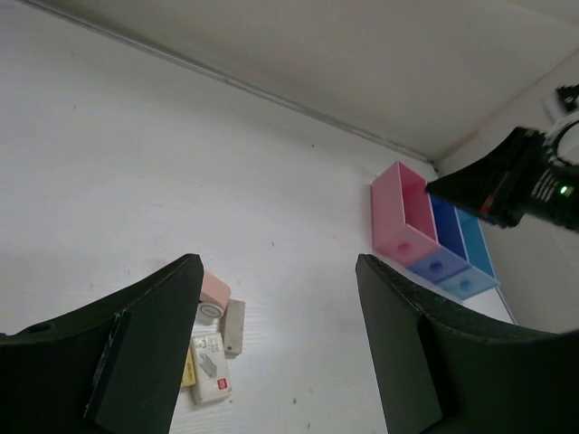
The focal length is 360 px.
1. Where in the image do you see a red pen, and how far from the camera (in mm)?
I'd need a view that shows the red pen, and this one doesn't.
